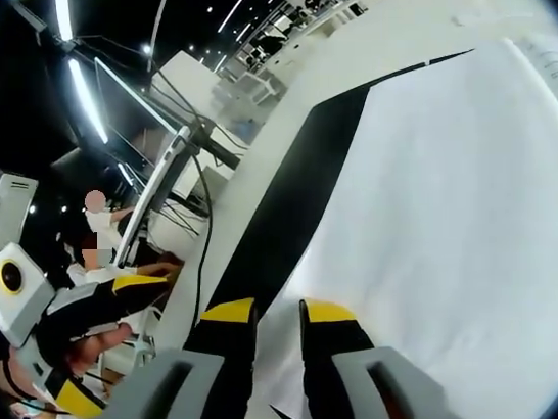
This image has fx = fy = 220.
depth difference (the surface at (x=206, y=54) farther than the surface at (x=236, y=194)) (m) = 3.287
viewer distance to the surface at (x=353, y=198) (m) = 0.142
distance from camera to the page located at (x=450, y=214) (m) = 0.080
